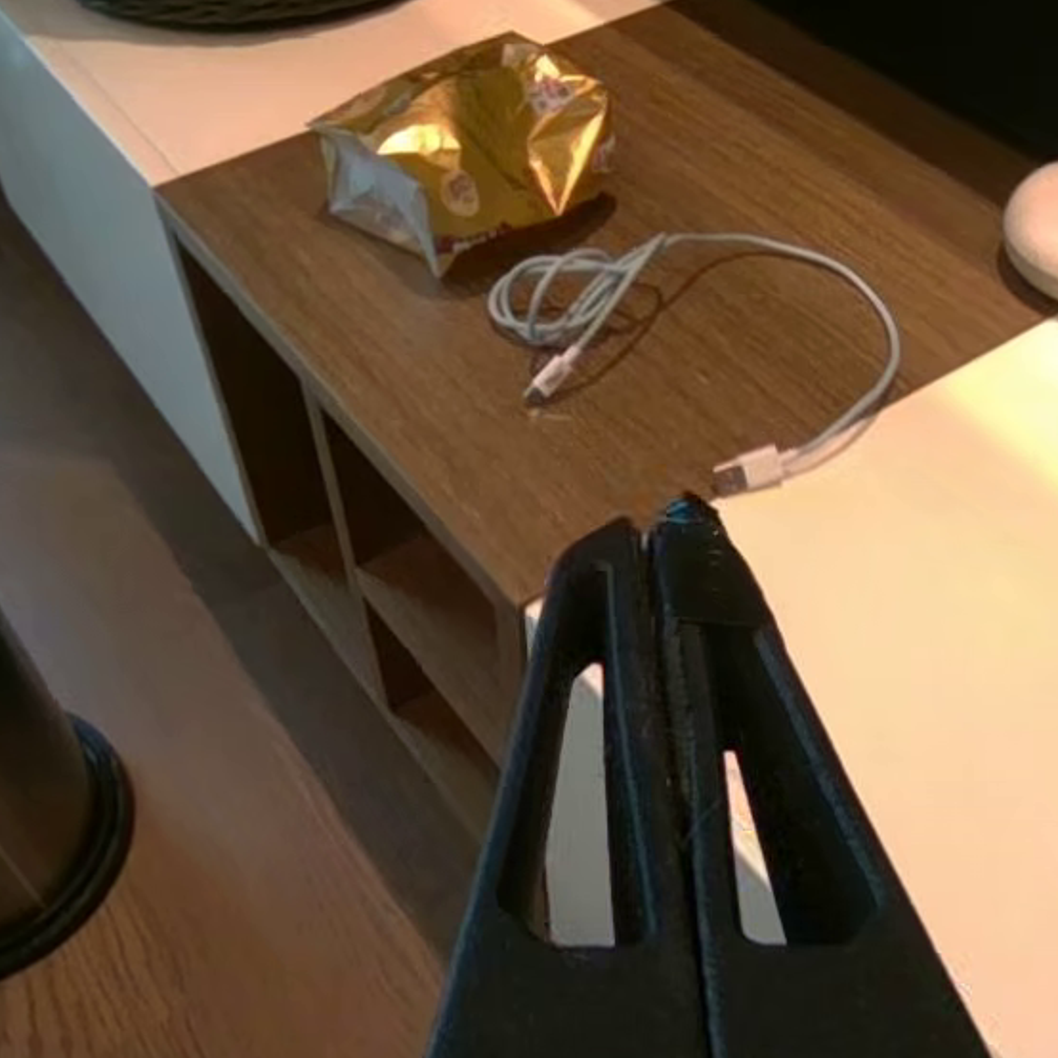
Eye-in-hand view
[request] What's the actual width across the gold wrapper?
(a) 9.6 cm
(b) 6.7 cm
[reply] a
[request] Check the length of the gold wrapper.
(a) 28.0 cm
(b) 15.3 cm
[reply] b
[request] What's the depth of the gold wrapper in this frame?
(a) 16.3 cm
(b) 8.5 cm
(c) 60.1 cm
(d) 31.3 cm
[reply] c
